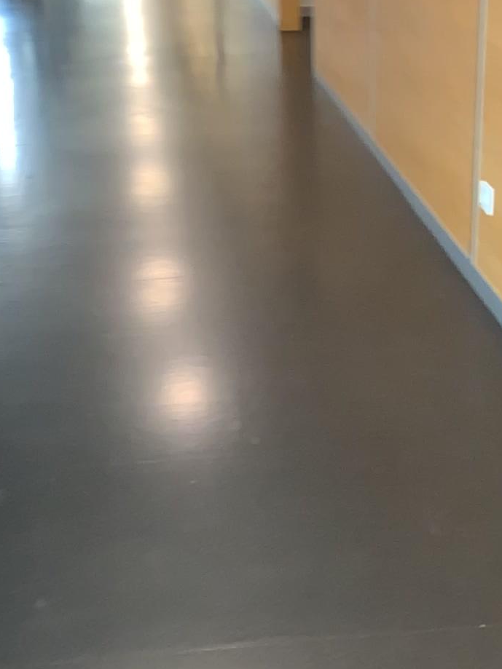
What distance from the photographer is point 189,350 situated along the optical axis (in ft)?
11.4

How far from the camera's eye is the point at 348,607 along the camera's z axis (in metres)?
2.40

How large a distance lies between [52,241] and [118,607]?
7.21 feet

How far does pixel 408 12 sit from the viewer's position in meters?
4.08

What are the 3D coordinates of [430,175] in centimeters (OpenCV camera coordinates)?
(62, -55, 405)

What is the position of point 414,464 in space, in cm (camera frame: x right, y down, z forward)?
(39, 31, 288)

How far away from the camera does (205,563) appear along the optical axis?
2545 mm

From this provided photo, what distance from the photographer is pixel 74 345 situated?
3.54 meters

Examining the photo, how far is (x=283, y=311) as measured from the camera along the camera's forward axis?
371 centimetres

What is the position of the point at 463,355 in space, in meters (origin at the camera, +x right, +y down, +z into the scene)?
(0.61, 0.06, 3.39)

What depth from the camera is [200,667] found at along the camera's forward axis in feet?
7.38

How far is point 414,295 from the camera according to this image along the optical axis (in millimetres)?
3799

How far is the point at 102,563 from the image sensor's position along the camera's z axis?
2553 mm
